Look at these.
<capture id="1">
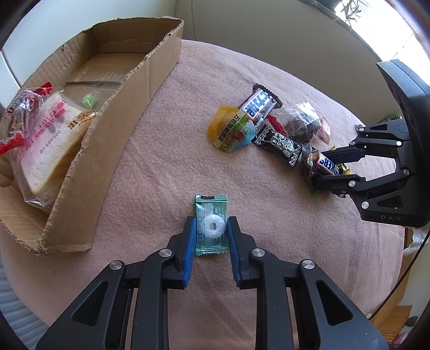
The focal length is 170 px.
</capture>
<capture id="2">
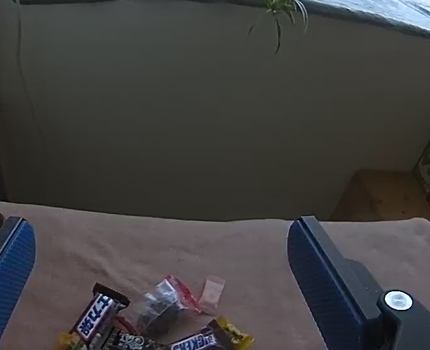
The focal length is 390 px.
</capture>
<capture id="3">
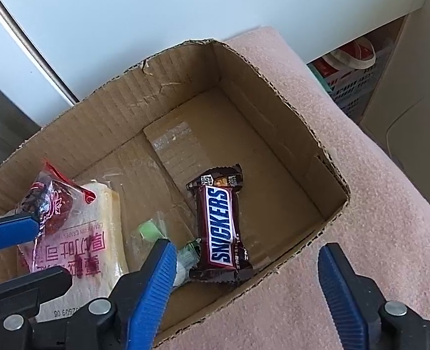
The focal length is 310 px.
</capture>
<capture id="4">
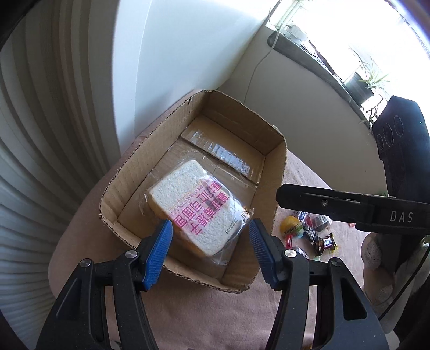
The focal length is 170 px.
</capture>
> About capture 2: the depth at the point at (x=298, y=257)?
Somewhere near 11.4 centimeters.
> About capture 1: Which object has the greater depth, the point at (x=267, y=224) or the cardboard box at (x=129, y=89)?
The point at (x=267, y=224) is more distant.
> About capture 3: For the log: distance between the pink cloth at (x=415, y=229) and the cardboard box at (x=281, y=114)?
It comes to 13.7 centimeters.
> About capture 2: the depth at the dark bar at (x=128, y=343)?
It's roughly 35.5 centimeters from the lens.
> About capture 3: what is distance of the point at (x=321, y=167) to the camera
I'd estimate 17.5 centimeters.
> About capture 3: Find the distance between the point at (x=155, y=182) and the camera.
About 24.3 centimeters from the camera.
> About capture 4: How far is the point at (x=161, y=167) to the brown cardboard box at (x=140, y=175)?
roughly 4.1 centimeters
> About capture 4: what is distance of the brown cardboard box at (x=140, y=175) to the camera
Approximately 18.6 centimeters.
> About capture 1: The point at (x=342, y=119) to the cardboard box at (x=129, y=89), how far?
Close to 33.0 centimeters.
